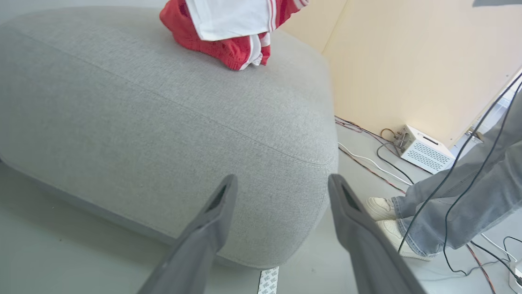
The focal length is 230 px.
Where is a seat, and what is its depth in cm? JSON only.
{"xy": [143, 114], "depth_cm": 30.6}
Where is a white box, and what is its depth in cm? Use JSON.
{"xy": [422, 149], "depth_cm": 142.1}
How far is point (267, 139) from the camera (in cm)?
34.1
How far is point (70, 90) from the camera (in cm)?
29.3
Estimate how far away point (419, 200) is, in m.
0.794
